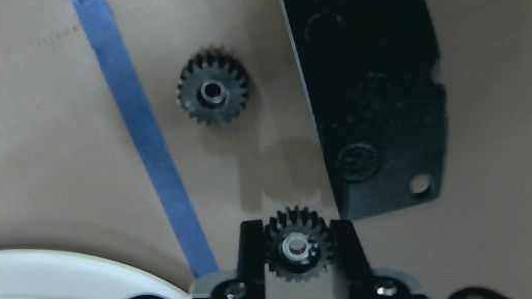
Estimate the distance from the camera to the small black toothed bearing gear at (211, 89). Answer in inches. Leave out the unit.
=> 5.7
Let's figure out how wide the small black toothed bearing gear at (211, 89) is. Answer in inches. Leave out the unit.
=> 0.8
